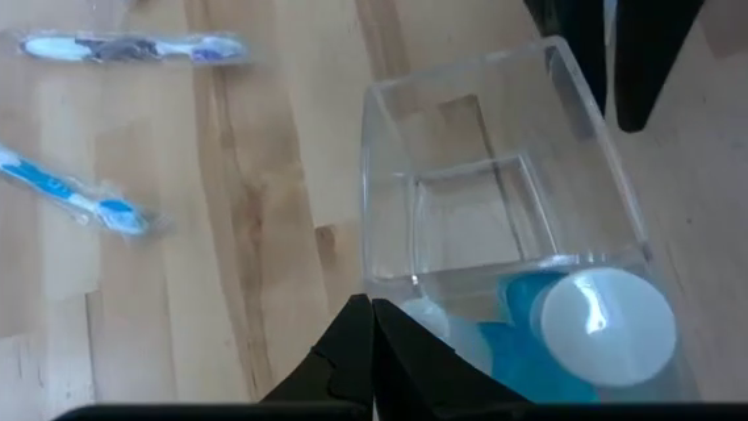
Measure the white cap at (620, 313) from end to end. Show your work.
Actual size ≈ 2.3 cm
Edges: (566, 368), (650, 284)
Size in pixels = √((650 - 566)² + (368 - 284)²) = 119 px
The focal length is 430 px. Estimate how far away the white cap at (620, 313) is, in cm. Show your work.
Depth = focal length × actual size / size in pixels = 430 × 2.3 / 119 = 8.3 cm
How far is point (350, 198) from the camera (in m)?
0.20
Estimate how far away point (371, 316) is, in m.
0.09
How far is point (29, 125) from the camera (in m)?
0.28
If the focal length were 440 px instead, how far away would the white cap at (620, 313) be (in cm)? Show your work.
Depth = focal length × actual size / size in pixels = 440 × 2.3 / 119 = 8.5 cm
